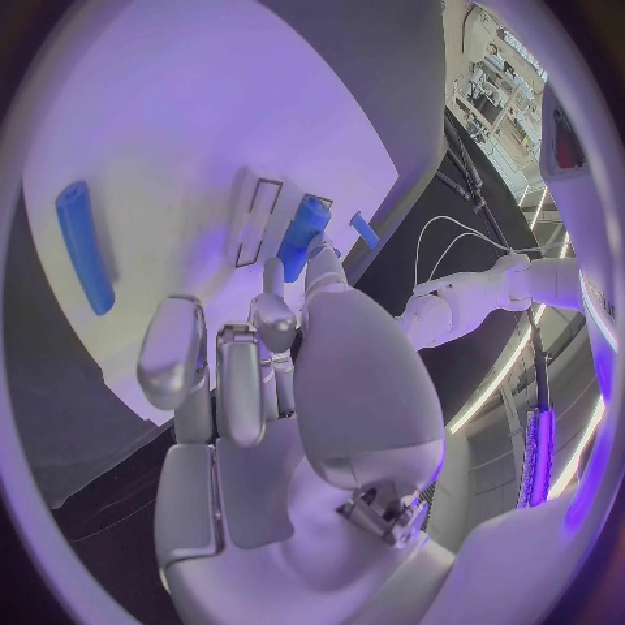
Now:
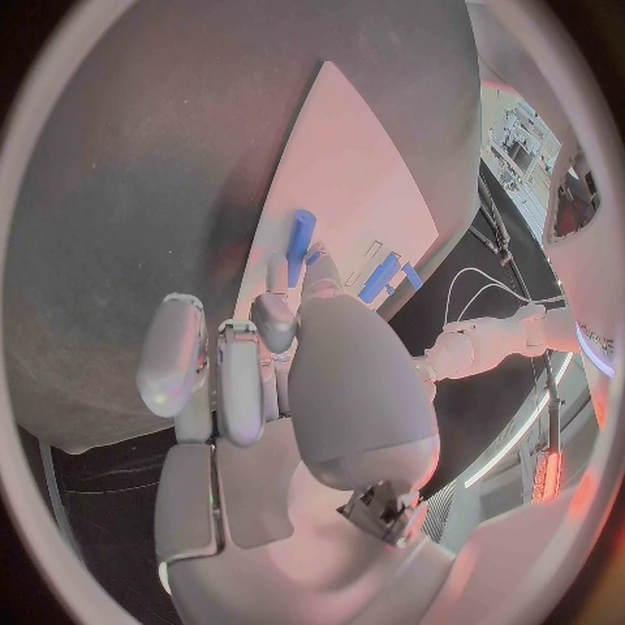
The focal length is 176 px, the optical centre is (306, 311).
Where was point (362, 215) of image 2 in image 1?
[218, 148]
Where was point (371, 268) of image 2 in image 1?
[280, 236]
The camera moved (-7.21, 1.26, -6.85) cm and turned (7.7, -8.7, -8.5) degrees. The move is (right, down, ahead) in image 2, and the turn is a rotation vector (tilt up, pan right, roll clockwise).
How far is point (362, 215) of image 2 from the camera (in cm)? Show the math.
Same point in image 1: (218, 148)
Lens distortion: too large to triangulate
Estimated depth ≈ 14.4 cm
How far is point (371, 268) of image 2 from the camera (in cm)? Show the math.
Same point in image 1: (280, 236)
Lens distortion: too large to triangulate
Estimated depth ≈ 19.8 cm
